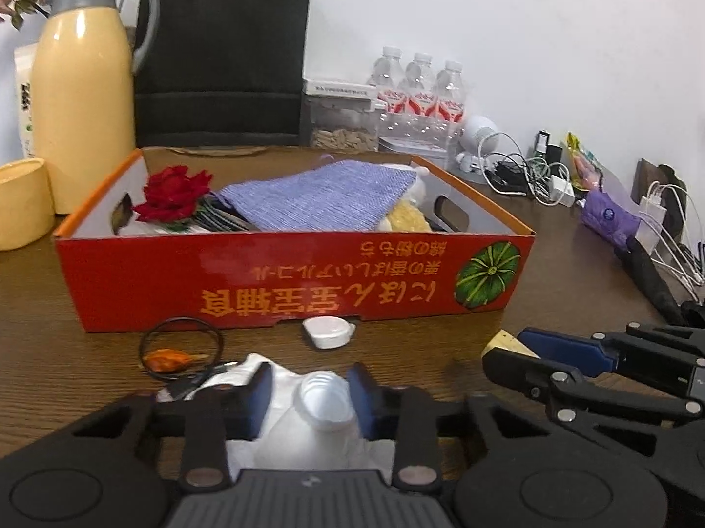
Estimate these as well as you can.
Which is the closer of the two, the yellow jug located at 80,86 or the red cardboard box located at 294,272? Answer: The red cardboard box.
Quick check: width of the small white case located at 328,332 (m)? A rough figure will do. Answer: 0.03m.
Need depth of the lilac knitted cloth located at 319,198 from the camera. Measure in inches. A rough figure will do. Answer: 10in.
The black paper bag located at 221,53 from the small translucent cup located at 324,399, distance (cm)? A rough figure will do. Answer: 49cm.
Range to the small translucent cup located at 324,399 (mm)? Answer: 163mm.
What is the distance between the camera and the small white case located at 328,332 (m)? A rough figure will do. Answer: 0.22m.
